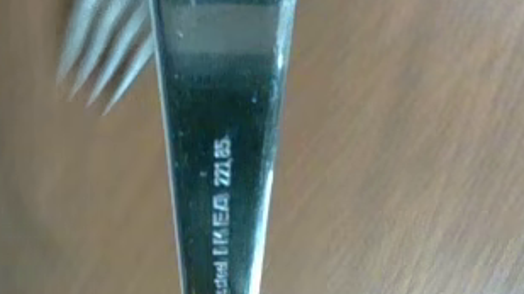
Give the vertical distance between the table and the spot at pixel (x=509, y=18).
approx. 0.0 centimetres

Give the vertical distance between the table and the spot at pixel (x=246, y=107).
approx. 9.6 centimetres

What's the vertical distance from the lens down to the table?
approx. 15.9 centimetres

